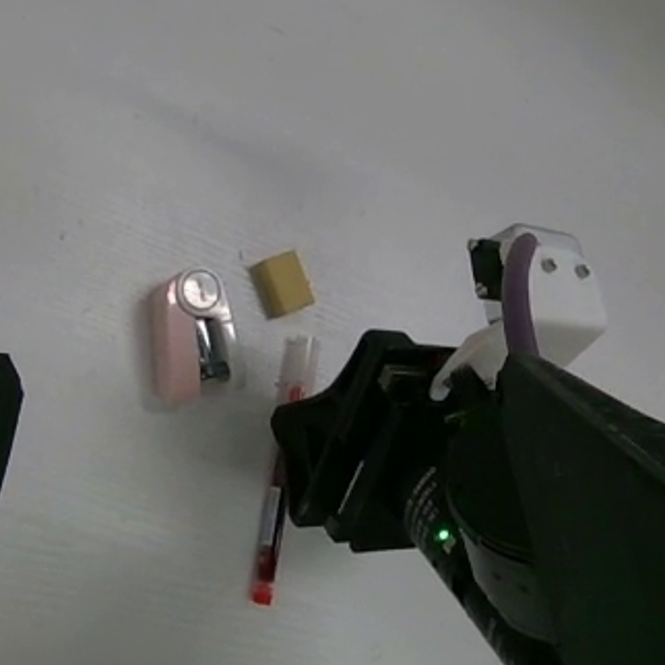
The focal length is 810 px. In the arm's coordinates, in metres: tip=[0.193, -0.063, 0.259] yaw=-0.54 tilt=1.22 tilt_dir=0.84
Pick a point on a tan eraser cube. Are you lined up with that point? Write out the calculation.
Tan eraser cube: at (279, 279)
Where the gripper would land if lowered vertically: (14, 454)
Gap right in the image: about 0.129 m
Gap up in the image: about 0.097 m
Image right, in the arm's axes = (cos(yaw), sin(yaw)) = (cos(-0.54), sin(-0.54)) = (0.858, -0.514)
Image up, in the arm's axes = (-sin(yaw), cos(yaw)) = (0.514, 0.858)
Move = gap right * image right + gap up * image up = 0.129 * (0.858, -0.514) + 0.097 * (0.514, 0.858) = (0.161, 0.017) m
Target = tip + move = (0.193, -0.063) + (0.161, 0.017) = (0.354, -0.046) m
Distance to move = sqrt(0.161^2 + 0.017^2) = 0.162 m
Lined up (within 0.02 m)? 0.162 >= 0.02, so no
